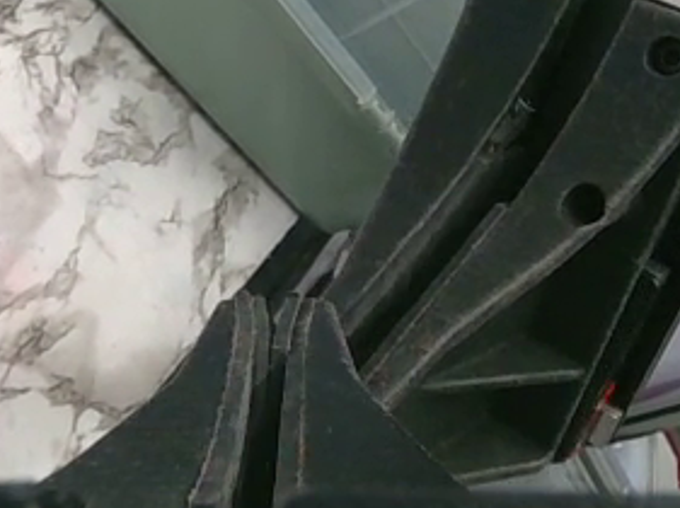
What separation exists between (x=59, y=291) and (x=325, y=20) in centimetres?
20.8

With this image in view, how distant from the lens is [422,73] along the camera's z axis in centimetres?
54.8

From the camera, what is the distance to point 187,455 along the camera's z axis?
0.088 metres

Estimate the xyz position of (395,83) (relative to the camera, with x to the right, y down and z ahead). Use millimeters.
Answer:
(33, -100, 553)

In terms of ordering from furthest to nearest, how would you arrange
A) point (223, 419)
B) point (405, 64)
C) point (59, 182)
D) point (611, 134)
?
point (405, 64) > point (59, 182) > point (611, 134) > point (223, 419)

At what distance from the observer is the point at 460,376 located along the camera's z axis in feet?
0.603

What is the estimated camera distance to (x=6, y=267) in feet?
1.388

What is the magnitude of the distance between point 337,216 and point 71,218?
226 mm

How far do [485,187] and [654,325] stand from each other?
5.6 cm

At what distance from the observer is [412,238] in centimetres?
18.4

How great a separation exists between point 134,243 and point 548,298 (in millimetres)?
340

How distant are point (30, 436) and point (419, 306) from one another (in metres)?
0.282

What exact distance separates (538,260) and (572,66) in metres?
0.049

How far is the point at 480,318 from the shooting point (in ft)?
0.573

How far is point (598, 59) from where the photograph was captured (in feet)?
0.644

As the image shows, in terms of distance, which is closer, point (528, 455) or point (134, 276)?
point (528, 455)

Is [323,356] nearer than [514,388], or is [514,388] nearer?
[323,356]

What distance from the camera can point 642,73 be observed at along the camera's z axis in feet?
0.589

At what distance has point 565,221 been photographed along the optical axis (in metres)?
0.178

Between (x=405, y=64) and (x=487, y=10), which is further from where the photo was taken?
(x=405, y=64)

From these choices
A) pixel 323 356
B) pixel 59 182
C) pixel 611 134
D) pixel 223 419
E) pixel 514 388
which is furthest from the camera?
pixel 59 182

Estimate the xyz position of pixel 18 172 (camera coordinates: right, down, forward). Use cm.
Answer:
(-15.4, -3.9, 44.9)

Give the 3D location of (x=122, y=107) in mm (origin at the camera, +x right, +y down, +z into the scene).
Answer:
(-124, -84, 534)
